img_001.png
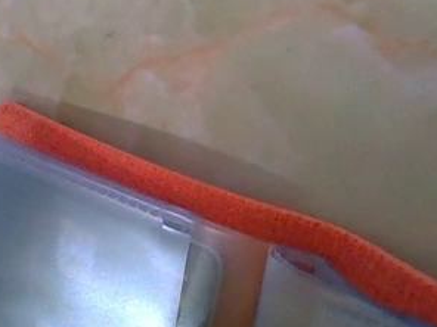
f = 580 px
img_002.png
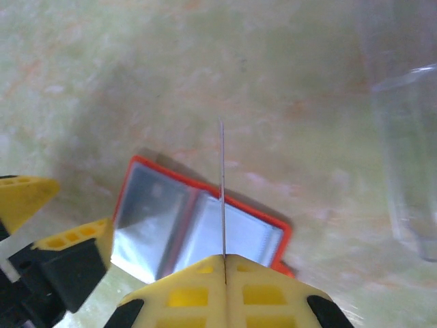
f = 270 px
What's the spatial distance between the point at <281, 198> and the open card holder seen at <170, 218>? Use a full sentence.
The direct distance between the point at <281, 198> and the open card holder seen at <170, 218> works out to 9.2 cm.
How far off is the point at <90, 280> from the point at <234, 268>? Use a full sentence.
The segment joining the point at <234, 268> and the point at <90, 280> has a length of 16.6 cm.
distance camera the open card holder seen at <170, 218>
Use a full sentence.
The z-distance from the camera to the open card holder seen at <170, 218> is 22.3 cm.
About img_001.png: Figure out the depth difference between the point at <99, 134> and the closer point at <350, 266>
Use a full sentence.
Along the optical axis, the point at <99, 134> is offset behind the point at <350, 266> by 2.3 cm.
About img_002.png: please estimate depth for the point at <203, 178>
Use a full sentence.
The range from the camera to the point at <203, 178> is 21.9 cm.
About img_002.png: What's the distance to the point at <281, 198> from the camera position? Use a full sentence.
Along the camera's viewing axis, the point at <281, 198> is 19.6 cm out.
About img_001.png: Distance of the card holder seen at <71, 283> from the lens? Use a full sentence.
Relative to the camera, the card holder seen at <71, 283> sits at a depth of 10.9 cm.
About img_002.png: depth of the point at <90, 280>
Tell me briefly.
The depth of the point at <90, 280> is 19.8 cm.
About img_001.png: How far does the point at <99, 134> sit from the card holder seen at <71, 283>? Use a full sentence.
As the crow flies, the card holder seen at <71, 283> to the point at <99, 134> is 2.9 cm.
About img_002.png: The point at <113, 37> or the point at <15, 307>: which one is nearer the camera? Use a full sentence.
Of the point at <15, 307> and the point at <113, 37>, the one nearer the lens is the point at <15, 307>.
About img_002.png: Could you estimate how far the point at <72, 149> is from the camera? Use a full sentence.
The distance from the camera to the point at <72, 149> is 27.5 cm.
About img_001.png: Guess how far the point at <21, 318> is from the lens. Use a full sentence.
The camera is separated from the point at <21, 318> by 12.0 cm.
